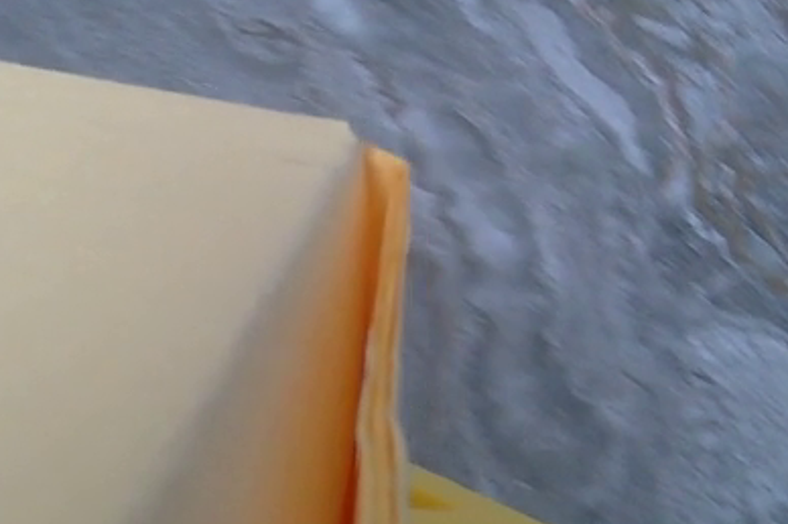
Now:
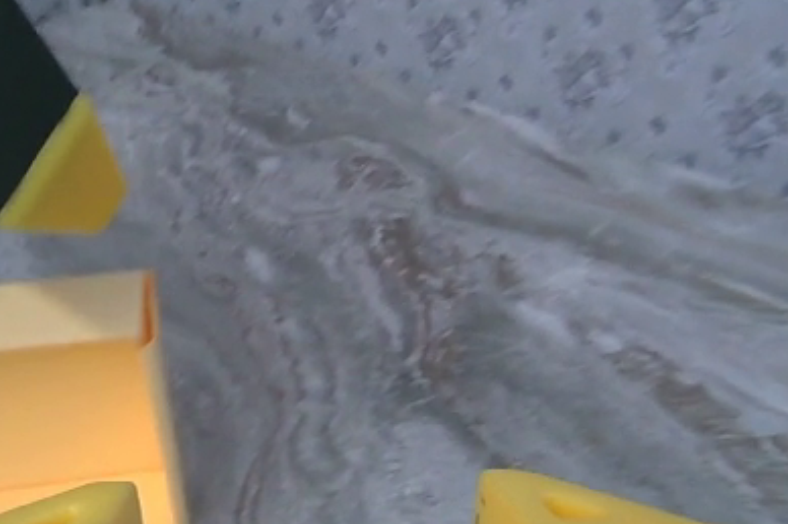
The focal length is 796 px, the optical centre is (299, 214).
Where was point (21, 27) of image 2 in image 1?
moved
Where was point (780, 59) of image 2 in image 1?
out of view
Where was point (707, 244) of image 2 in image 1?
out of view
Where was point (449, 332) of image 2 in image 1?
[731, 131]
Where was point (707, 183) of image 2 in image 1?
out of view
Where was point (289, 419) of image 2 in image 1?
[460, 328]
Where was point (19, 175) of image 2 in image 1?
moved
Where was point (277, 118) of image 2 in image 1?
out of view
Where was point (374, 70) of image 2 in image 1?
out of view
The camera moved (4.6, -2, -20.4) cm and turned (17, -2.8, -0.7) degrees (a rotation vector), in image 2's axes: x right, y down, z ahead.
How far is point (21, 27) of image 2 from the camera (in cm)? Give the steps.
In image 1: it moved, so can't triangulate
Estimated depth ~ 16.9 cm
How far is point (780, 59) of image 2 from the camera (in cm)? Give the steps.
In image 1: out of view, so can't triangulate
Estimated depth ~ 47.5 cm
